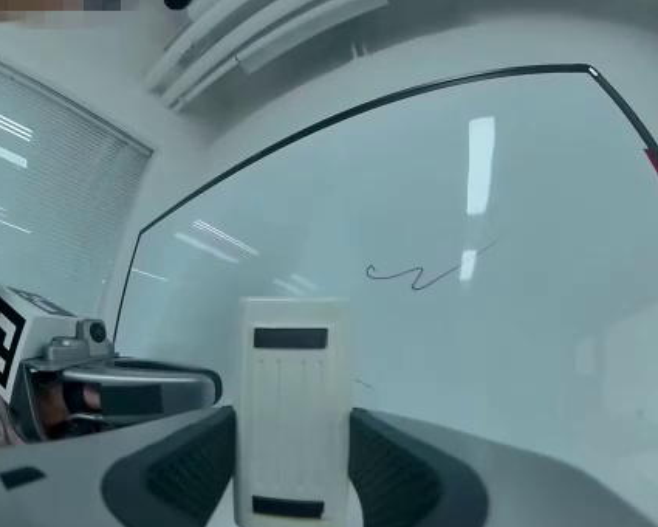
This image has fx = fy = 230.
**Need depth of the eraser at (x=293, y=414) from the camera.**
9.4 cm

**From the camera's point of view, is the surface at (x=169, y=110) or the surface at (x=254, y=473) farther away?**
the surface at (x=169, y=110)

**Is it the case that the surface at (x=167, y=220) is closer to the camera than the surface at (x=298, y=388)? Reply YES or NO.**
NO

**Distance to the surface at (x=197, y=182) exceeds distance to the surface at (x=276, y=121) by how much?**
20.4 cm

